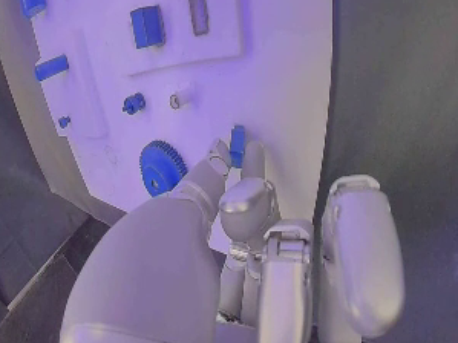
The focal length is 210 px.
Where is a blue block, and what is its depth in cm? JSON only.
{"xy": [147, 29], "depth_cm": 11.6}
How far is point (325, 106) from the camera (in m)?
0.105
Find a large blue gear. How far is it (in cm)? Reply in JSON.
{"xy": [161, 167], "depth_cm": 19.2}
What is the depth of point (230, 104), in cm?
14.0
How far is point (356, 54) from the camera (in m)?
0.086
